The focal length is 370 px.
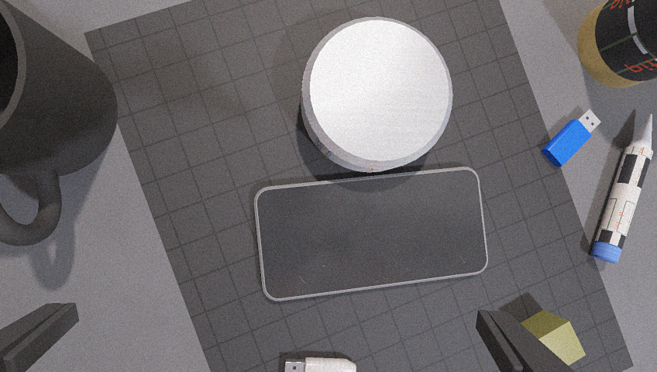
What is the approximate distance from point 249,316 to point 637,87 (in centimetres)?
30.2

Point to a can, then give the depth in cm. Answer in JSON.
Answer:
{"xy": [375, 94], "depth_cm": 20.0}

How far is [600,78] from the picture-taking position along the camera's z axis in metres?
0.25

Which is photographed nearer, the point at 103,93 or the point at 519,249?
the point at 103,93

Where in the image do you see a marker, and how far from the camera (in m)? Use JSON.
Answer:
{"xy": [624, 196], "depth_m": 0.238}

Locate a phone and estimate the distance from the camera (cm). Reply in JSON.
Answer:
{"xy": [369, 232], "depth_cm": 22.4}

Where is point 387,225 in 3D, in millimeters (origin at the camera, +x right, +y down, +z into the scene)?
(36, 24, 226)

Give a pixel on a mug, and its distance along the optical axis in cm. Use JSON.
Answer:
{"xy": [47, 116], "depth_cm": 16.1}

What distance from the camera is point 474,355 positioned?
237 mm

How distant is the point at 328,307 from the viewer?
22.9cm

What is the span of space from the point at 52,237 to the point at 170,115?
0.10 meters

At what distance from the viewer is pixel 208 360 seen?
220 mm

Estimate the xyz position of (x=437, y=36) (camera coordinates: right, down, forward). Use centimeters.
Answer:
(7.1, -9.8, 24.2)

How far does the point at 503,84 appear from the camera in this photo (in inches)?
9.66

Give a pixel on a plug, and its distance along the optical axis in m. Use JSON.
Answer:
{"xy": [570, 138], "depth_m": 0.241}

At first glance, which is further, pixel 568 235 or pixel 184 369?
pixel 568 235

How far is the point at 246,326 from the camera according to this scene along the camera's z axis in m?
0.22

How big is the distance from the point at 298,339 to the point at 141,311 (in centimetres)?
9.5

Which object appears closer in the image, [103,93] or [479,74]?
[103,93]

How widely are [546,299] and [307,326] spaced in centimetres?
15.8

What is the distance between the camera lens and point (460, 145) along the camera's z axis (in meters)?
0.24

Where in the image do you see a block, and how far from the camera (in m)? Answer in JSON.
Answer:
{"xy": [555, 335], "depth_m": 0.219}

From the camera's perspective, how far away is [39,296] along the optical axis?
21.2cm
